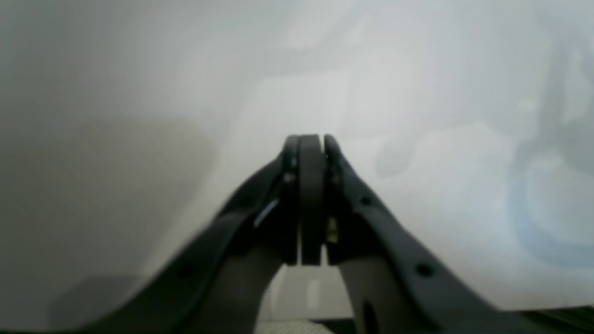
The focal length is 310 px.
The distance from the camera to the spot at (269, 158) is sixteen centimetres.
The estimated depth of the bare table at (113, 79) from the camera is sixteen centimetres.
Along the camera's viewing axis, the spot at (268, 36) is sixteen centimetres out.
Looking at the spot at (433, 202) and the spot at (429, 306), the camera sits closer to the spot at (429, 306).
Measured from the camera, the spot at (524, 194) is sixteen centimetres away.
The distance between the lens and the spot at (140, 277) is fifteen centimetres.
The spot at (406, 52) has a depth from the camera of sixteen centimetres.
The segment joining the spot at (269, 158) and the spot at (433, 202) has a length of nine centimetres.
